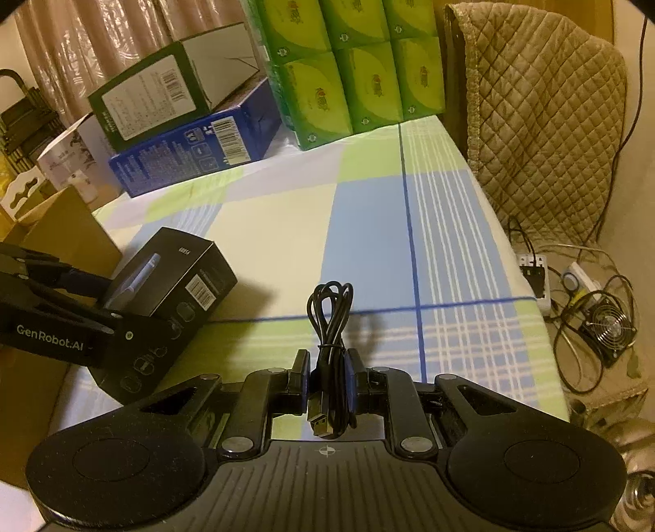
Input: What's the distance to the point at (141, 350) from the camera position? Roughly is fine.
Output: 16 cm
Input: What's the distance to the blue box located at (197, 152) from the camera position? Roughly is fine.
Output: 40 cm
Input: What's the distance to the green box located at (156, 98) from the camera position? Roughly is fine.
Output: 32 cm
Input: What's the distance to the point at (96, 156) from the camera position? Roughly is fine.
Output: 42 cm
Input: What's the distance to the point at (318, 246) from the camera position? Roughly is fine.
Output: 27 cm
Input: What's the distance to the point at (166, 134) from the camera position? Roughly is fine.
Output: 37 cm
